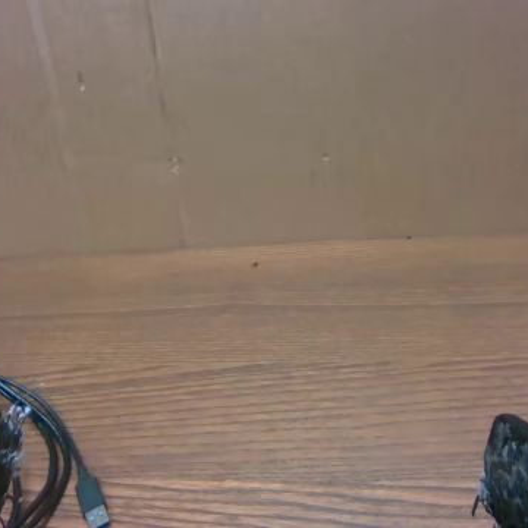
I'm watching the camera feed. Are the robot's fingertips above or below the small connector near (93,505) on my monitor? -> Above.
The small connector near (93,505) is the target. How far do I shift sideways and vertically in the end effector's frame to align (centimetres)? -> 10.2 centimetres left / 18.7 centimetres down.
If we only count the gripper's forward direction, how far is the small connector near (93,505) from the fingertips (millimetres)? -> 131 millimetres.
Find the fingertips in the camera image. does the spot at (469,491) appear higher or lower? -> Lower.
